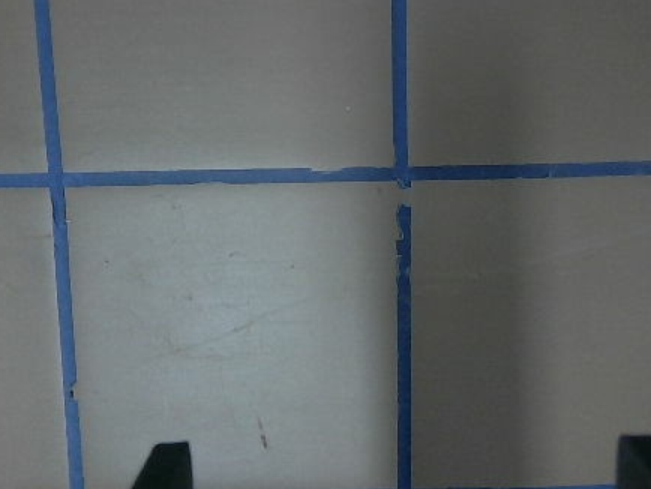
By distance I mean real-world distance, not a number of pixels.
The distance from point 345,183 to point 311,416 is 0.174m.
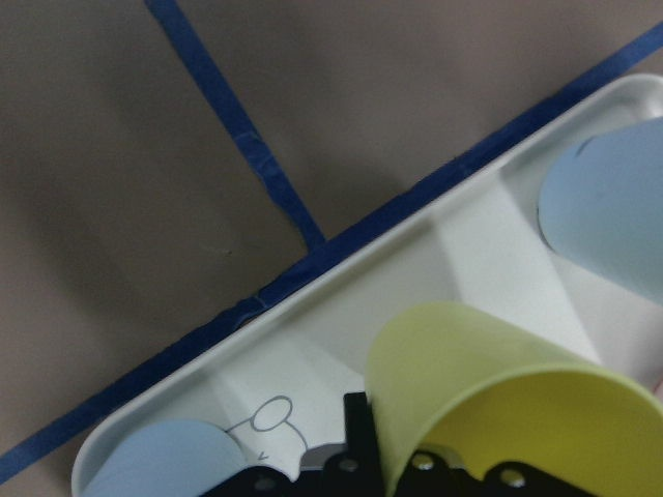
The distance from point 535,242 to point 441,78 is 0.085m.
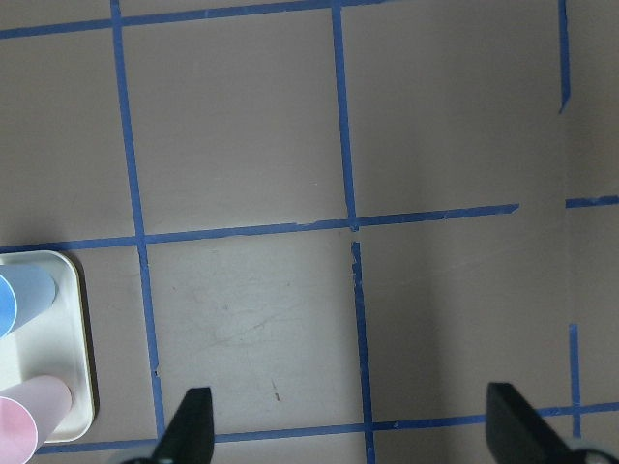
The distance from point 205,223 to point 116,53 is 0.207m.
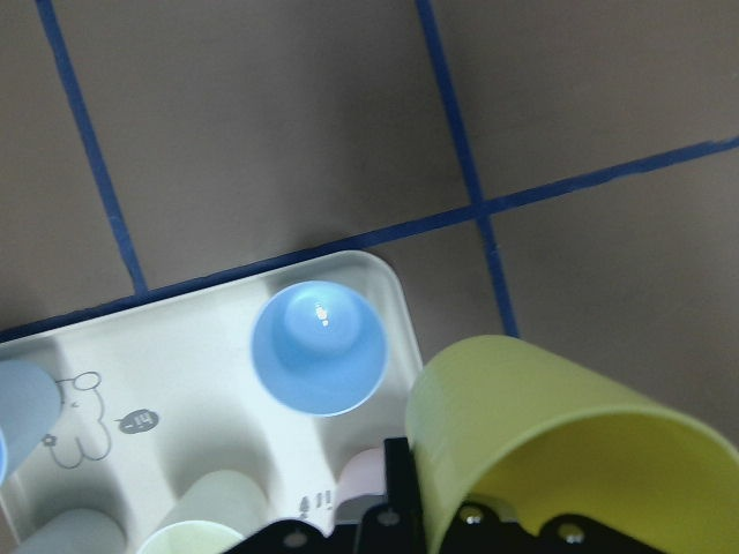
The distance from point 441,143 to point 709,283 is 0.224m.
